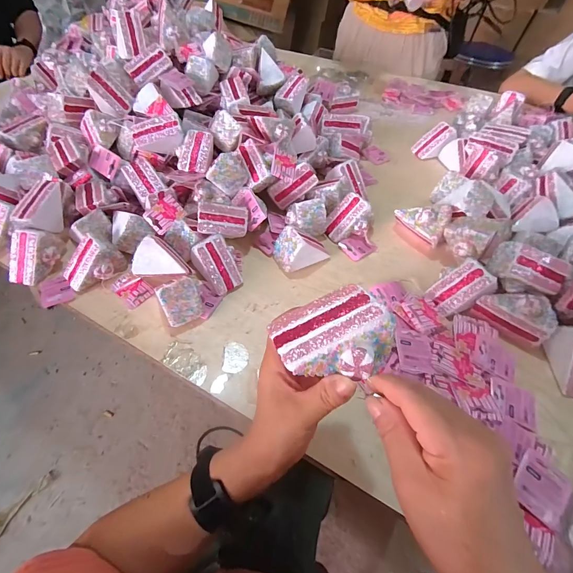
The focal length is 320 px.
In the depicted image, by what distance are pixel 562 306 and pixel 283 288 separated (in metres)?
0.384

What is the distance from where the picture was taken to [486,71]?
68.02 inches

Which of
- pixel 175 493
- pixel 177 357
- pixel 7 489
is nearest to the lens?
pixel 175 493

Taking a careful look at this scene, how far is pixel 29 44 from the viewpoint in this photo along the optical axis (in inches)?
33.73

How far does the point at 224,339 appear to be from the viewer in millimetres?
468

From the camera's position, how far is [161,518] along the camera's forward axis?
28.6 cm

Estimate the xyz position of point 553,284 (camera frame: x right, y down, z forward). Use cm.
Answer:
(36.5, -0.7, 49.3)

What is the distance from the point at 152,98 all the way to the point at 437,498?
717 mm

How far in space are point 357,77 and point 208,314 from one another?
3.061 ft

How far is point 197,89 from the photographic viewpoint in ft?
2.095

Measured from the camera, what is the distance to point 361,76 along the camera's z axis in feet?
3.252

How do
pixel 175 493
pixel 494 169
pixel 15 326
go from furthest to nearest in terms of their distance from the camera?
1. pixel 15 326
2. pixel 494 169
3. pixel 175 493

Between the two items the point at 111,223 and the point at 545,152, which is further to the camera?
the point at 545,152

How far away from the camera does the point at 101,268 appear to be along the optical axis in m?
0.476

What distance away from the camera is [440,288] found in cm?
52.8

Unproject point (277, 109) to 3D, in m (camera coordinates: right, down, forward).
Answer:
(-0.027, -0.423, 0.733)

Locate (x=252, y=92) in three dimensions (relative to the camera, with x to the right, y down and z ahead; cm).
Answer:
(-8.6, -47.1, 73.4)

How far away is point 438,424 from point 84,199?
57.9 centimetres

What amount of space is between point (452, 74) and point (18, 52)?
203.7cm

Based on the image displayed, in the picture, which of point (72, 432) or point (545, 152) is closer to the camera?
point (545, 152)

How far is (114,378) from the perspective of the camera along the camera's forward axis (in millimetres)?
1055

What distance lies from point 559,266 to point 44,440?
1298 millimetres

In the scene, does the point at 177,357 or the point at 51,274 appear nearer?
the point at 177,357
